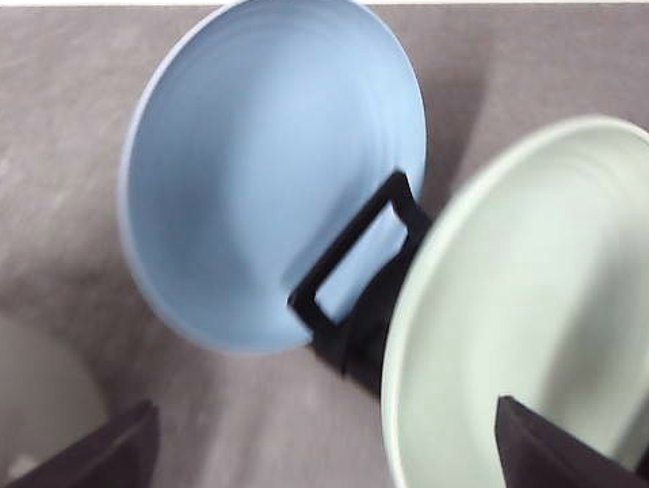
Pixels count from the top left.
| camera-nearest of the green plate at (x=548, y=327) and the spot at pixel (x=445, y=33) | The green plate at (x=548, y=327). |
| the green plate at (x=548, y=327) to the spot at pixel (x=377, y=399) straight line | 0.127 metres. |
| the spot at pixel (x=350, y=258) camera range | 0.397 metres. |
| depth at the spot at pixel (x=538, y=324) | 0.290 metres. |
